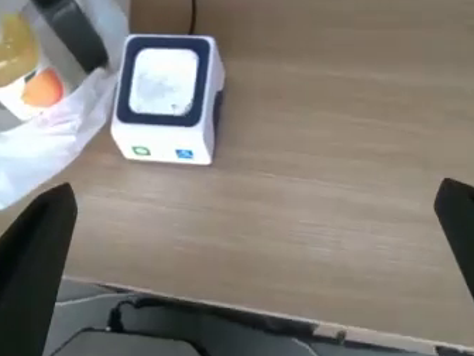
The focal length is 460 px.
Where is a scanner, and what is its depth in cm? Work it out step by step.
Location: (167, 96)
Endpoints: (158, 162), (178, 36)
Apparent size = sqrt((178 - 158)**2 + (162 - 36)**2) = 128 px
Physical size ~ 12.2 cm
Distance = focal length * physical size / apparent size = 460 * 12.2 / 128 = 43.8 cm
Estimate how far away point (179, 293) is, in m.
0.435
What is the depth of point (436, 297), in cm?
40.9
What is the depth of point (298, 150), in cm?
46.4
